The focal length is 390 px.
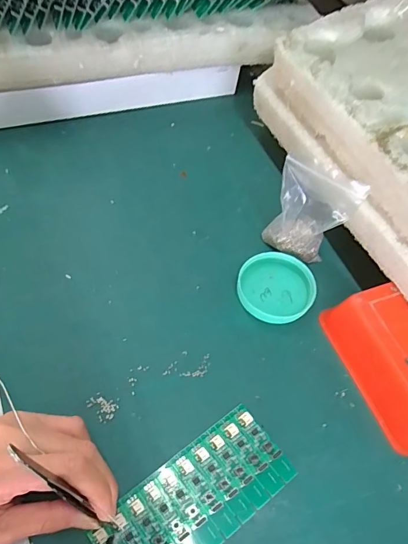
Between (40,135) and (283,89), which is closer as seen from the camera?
(283,89)

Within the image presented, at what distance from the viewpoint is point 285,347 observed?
32.3cm

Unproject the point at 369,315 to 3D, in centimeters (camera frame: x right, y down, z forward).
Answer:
(12.6, 3.7, 30.1)

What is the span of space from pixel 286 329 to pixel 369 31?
0.946 feet

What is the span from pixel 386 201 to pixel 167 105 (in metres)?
0.289

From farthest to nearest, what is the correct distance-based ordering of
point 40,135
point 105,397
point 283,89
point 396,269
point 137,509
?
point 40,135
point 283,89
point 396,269
point 105,397
point 137,509

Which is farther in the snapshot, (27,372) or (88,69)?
(88,69)

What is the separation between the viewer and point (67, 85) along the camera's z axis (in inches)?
16.85

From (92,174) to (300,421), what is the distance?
314 mm

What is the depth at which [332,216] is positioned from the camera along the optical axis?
34.6cm

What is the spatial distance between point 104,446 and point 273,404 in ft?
0.434

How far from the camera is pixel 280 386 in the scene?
30.0 centimetres

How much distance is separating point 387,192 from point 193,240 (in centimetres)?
16.5

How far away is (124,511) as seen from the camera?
234mm

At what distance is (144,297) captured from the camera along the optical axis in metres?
0.335

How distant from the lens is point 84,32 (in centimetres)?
42.8

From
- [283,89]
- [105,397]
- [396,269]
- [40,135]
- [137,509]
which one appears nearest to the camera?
[137,509]

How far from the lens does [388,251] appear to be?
316 millimetres

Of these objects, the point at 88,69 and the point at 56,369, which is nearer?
the point at 56,369

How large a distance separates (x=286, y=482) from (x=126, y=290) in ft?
0.656

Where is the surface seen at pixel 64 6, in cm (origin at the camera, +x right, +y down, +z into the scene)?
(-13.7, -24.9, 41.5)

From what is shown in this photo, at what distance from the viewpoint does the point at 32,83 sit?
0.414 m

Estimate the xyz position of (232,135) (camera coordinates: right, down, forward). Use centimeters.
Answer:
(3.1, -14.8, 47.2)
